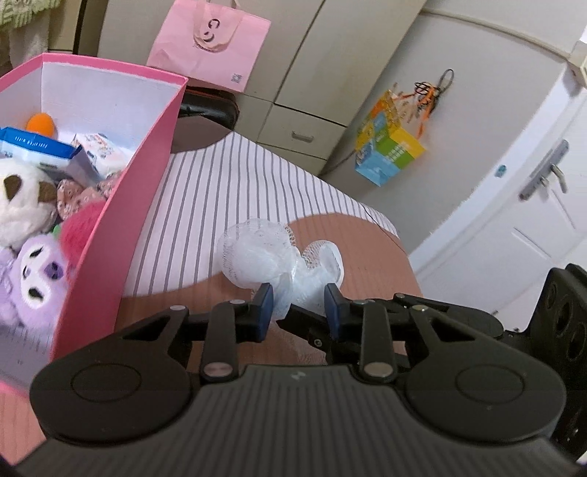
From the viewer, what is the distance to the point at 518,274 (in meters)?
0.873

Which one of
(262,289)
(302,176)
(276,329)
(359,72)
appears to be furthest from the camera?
(359,72)

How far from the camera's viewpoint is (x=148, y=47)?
66.5 centimetres

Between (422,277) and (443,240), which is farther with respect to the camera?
(422,277)

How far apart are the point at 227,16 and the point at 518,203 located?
993mm

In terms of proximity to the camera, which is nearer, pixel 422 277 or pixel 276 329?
pixel 276 329

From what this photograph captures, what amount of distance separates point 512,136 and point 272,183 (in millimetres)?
549

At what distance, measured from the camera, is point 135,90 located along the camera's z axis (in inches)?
8.97

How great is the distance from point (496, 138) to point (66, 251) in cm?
75.7

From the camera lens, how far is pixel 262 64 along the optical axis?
0.830 m

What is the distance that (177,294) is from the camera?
21.1 centimetres

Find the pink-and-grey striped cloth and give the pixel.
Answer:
[234, 191]

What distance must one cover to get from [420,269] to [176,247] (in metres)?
0.729

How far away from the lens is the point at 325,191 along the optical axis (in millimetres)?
403

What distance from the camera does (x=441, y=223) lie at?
2.056 feet

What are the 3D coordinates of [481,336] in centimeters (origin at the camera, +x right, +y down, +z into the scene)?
(5.9, 3.5, 6.8)

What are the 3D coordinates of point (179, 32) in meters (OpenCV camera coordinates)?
(-0.337, -0.560, 0.590)

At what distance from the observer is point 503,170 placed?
0.501 metres
